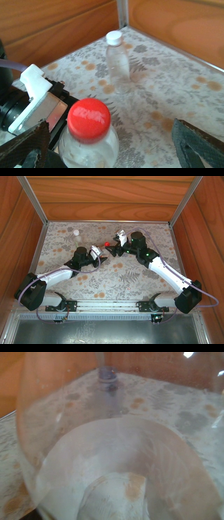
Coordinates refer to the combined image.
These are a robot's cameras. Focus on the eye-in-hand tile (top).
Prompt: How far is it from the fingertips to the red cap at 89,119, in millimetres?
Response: ~15mm.

